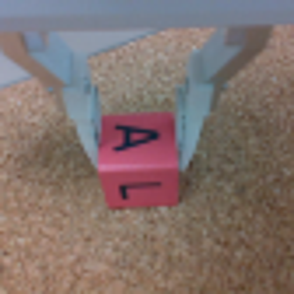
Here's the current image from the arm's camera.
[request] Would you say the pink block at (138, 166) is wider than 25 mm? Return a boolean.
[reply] true
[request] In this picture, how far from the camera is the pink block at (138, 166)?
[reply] Roughly 6.6 in.
